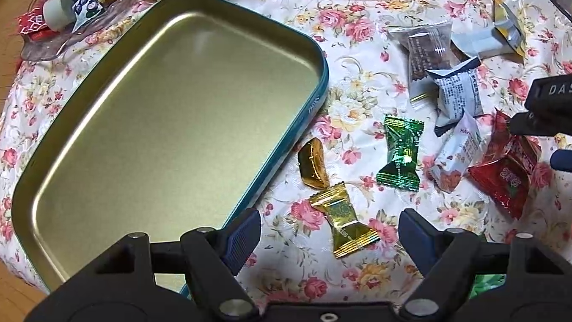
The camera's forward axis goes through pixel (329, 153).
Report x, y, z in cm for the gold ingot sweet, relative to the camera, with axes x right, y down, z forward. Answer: -1.2, 1.6, 22.5
